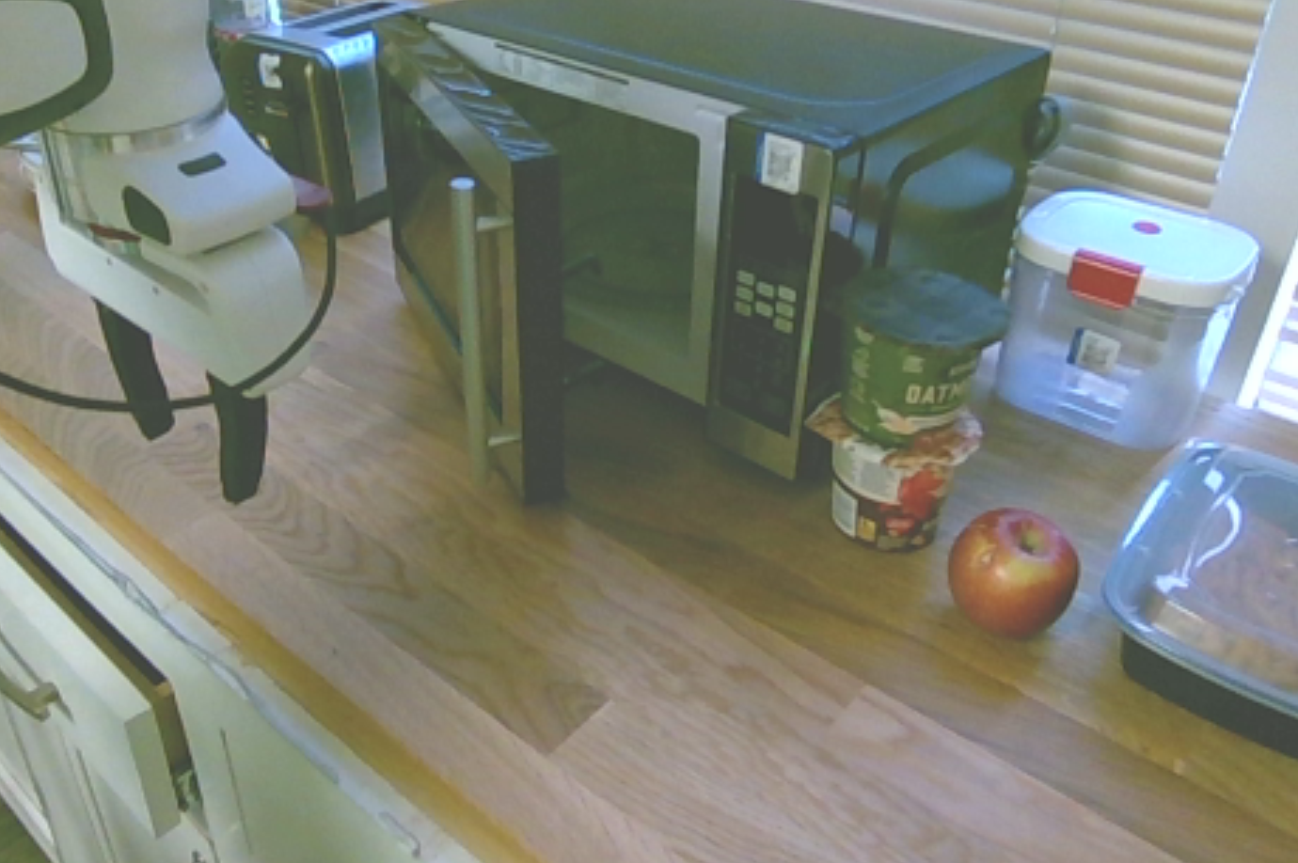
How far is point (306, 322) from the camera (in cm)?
54.5
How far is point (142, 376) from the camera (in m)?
0.651
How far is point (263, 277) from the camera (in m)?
0.521
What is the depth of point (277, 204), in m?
0.522
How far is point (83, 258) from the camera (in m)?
0.606
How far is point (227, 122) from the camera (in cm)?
54.6
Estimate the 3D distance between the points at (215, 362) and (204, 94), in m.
0.128
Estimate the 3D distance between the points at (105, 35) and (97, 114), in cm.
4.7
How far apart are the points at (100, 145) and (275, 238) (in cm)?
8.6
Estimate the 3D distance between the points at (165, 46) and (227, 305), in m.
0.118
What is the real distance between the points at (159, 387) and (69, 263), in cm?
8.9
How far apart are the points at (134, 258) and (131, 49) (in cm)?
12.2
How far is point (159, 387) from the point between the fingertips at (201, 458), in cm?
5.0
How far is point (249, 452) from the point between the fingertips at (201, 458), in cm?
6.0
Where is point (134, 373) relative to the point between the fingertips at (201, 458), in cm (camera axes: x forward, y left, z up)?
-0.9, 3.6, 5.0
